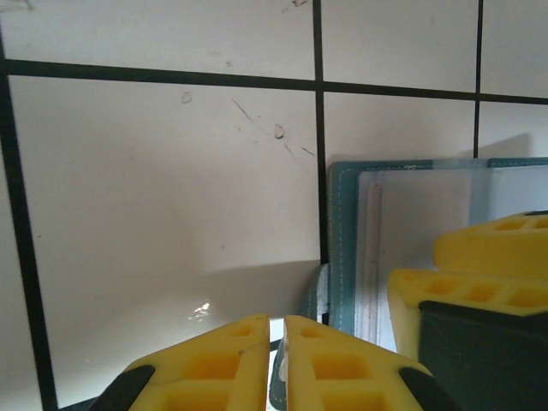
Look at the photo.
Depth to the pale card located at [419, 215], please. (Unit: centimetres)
About 15.5 cm.
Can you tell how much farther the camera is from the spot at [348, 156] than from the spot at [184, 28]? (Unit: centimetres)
About 3.5 cm.
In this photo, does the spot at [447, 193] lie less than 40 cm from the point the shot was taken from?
Yes.
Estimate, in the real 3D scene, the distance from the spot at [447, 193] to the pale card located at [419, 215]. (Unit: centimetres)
About 2.2 cm.
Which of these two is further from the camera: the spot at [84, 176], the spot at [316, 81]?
The spot at [316, 81].
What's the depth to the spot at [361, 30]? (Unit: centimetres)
About 13.7 cm.
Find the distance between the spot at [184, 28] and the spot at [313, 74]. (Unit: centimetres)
About 4.9 cm.
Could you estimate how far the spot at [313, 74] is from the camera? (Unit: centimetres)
About 12.8 cm.
